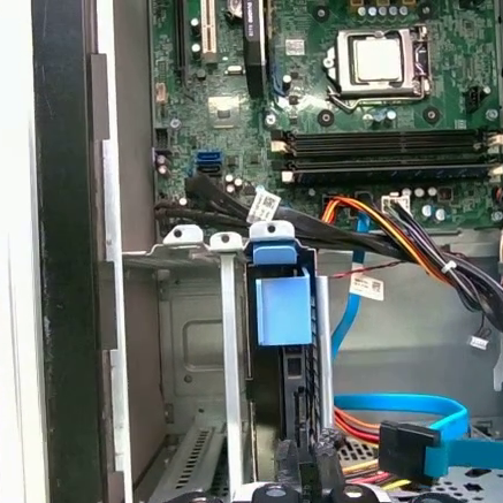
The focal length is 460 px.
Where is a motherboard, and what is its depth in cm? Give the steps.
Pixel: (303, 100)
Edge pixels: (153, 115), (498, 115)
Span in pixels = 498 - 153 = 345 px
Actual span ~ 24.3 cm
Distance from the camera = focal length * actual span / span in pixels = 460 * 24.3 / 345 = 32.4 cm
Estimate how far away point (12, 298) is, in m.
0.330
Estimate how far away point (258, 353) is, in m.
0.181
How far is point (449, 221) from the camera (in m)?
0.321
